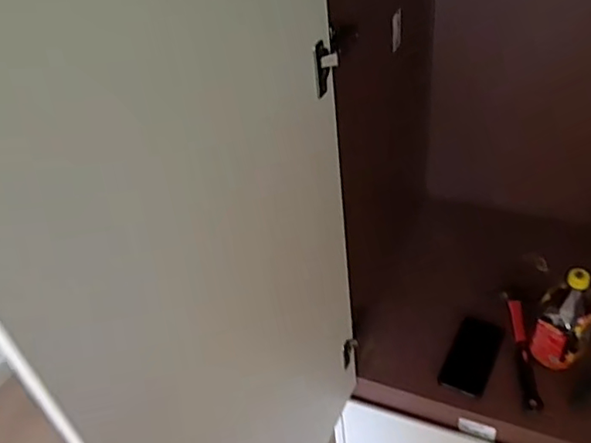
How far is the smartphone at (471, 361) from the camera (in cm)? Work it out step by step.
Opposite edges: (486, 320), (457, 390)
Real size across the line of sight ~ 13.7 cm
Size in the image = sqrt((486 - 457)**2 + (390 - 320)**2) = 76 px
Focal length ~ 570 px
Depth = focal length * real size / size in the image = 570 * 13.7 / 76 = 102.8 cm
